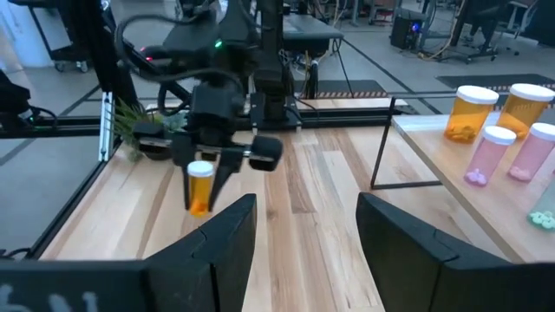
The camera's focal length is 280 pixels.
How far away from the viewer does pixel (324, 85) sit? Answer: around 333cm
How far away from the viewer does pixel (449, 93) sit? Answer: around 314cm
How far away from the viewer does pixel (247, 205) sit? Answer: around 9cm
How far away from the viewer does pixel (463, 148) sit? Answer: around 37cm
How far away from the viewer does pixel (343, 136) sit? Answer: around 68cm
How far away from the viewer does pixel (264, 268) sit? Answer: around 38cm
